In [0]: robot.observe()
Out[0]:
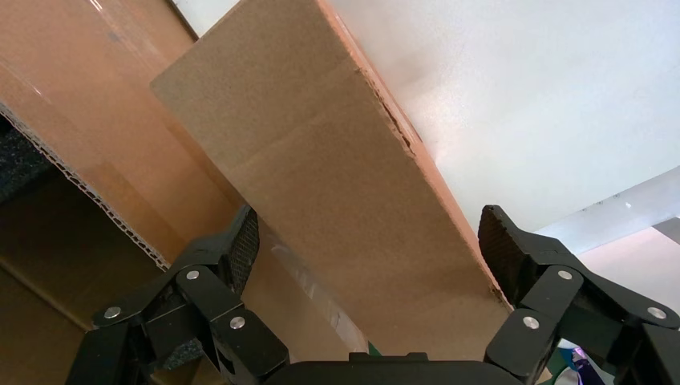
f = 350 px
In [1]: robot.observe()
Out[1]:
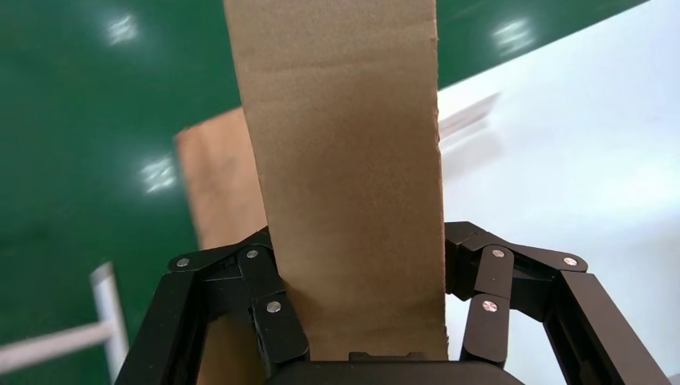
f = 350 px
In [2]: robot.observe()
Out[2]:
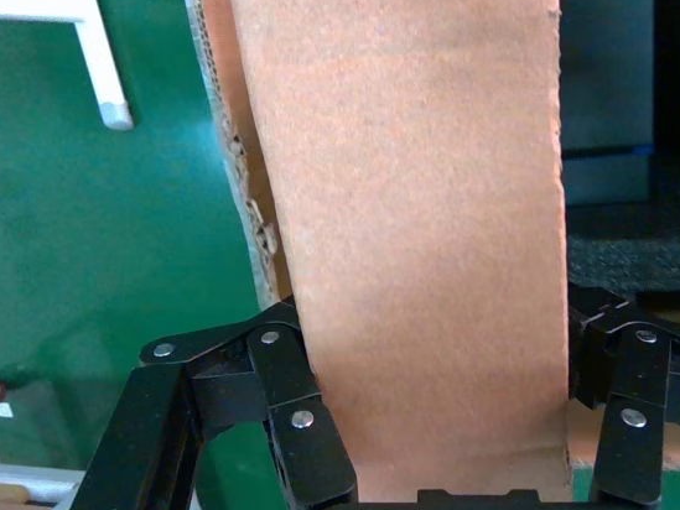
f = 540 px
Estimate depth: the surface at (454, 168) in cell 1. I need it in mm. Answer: 624
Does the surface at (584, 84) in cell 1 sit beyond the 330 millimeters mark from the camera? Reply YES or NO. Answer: YES
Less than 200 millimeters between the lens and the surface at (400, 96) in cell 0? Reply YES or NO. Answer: NO
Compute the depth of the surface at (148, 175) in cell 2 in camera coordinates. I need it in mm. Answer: 1355
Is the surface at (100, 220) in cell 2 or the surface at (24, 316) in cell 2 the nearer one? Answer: surface at (100, 220) in cell 2
